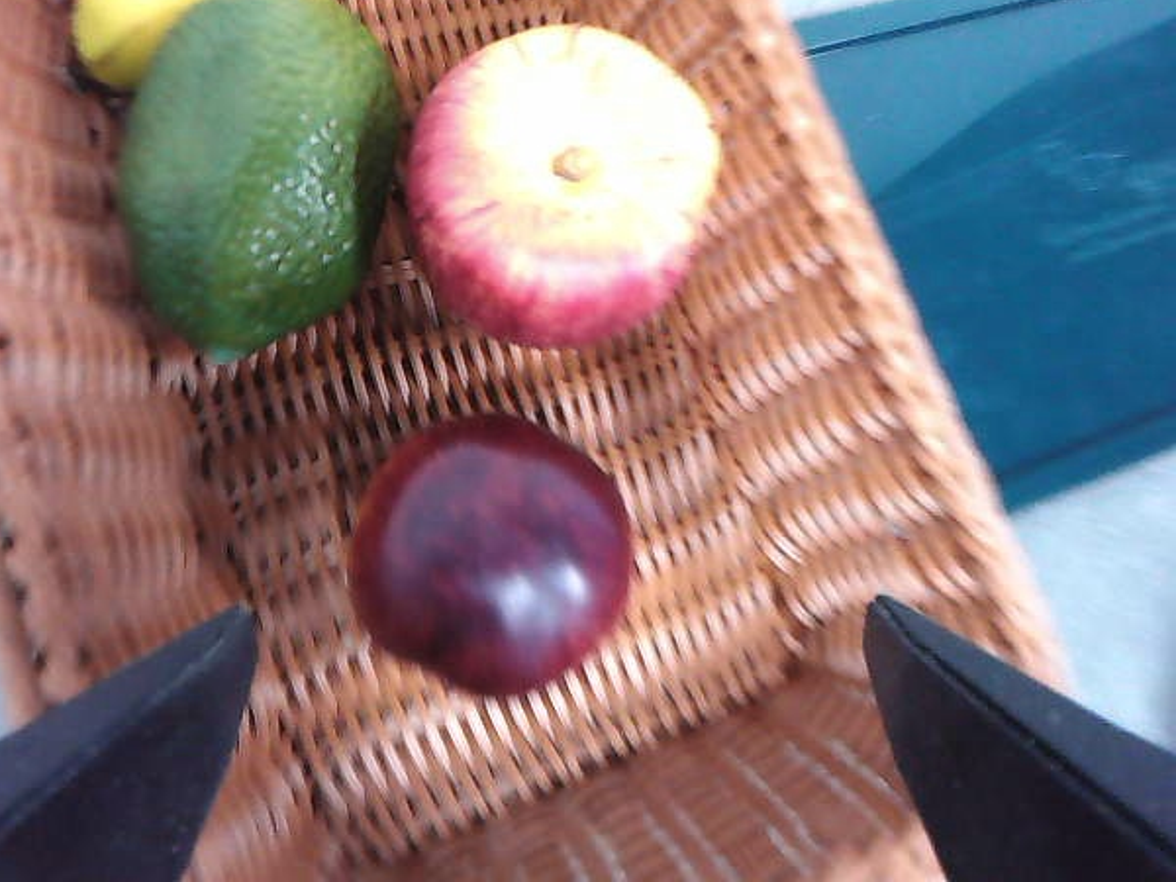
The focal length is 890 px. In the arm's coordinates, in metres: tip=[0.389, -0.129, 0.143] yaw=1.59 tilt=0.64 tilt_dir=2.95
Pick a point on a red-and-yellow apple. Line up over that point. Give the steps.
Red-and-yellow apple: at (559, 177)
Spot straight below the gripper: (531, 634)
Gap right in the picture ~ 0.004 m
Gap up in the picture ~ 0.092 m
Picture right, in the arm's axes = (cos(yaw), sin(yaw)) = (cos(1.59), sin(1.59)) = (-0.019, 1.000)
Picture up, in the arm's axes = (-sin(yaw), cos(yaw)) = (-1.000, -0.019)
Move = gap right * picture right + gap up * picture up = 0.004 * (-0.019, 1.000) + 0.092 * (-1.000, -0.019) = (-0.092, 0.002) m
New position = tip + move = (0.389, -0.129) + (-0.092, 0.002) = (0.297, -0.127) m
Length of the move = sqrt((-0.092)**2 + 0.002**2) = 0.092 m
Lined up already (within 0.02 m)? 0.092 >= 0.02, so no
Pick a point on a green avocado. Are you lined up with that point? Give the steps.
Green avocado: at (257, 161)
Spot straight below the gripper: (531, 634)
Gap right in the picture ~ -0.058 m
Gap up in the picture ~ 0.096 m
Picture right, in the arm's axes = (cos(yaw), sin(yaw)) = (cos(1.59), sin(1.59)) = (-0.019, 1.000)
Picture up, in the arm's axes = (-sin(yaw), cos(yaw)) = (-1.000, -0.019)
Move = gap right * picture right + gap up * picture up = -0.058 * (-0.019, 1.000) + 0.096 * (-1.000, -0.019) = (-0.095, -0.060) m
New position = tip + move = (0.389, -0.129) + (-0.095, -0.060) = (0.294, -0.189) m
Length of the move = sqrt((-0.095)**2 + (-0.060)**2) = 0.112 m
Lined up (within 0.02 m)? 0.112 >= 0.02, so no
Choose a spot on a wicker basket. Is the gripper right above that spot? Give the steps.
Wicker basket: at (804, 434)
Spot straight below the gripper: (531, 634)
Gap right in the picture ~ 0.072 m
Gap up in the picture ~ 0.050 m
Picture right, in the arm's axes = (cos(yaw), sin(yaw)) = (cos(1.59), sin(1.59)) = (-0.019, 1.000)
Picture up, in the arm's axes = (-sin(yaw), cos(yaw)) = (-1.000, -0.019)
Move = gap right * picture right + gap up * picture up = 0.072 * (-0.019, 1.000) + 0.050 * (-1.000, -0.019) = (-0.051, 0.071) m
New position = tip + move = (0.389, -0.129) + (-0.051, 0.071) = (0.338, -0.058) m
Length of the move = sqrt((-0.051)**2 + 0.071**2) = 0.087 m
Lined up (within 0.02 m)? 0.087 >= 0.02, so no
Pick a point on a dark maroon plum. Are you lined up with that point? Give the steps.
Dark maroon plum: at (492, 551)
Spot straight below the gripper: (531, 634)
Gap right in the picture ~ -0.009 m
Gap up in the picture ~ 0.015 m
Picture right, in the arm's axes = (cos(yaw), sin(yaw)) = (cos(1.59), sin(1.59)) = (-0.019, 1.000)
Picture up, in the arm's axes = (-sin(yaw), cos(yaw)) = (-1.000, -0.019)
Move = gap right * picture right + gap up * picture up = -0.009 * (-0.019, 1.000) + 0.015 * (-1.000, -0.019) = (-0.015, -0.009) m
New position = tip + move = (0.389, -0.129) + (-0.015, -0.009) = (0.374, -0.138) m
Length of the move = sqrt((-0.015)**2 + (-0.009)**2) = 0.017 m
Lined up (within 0.02 m)? 0.017 < 0.02, so yes
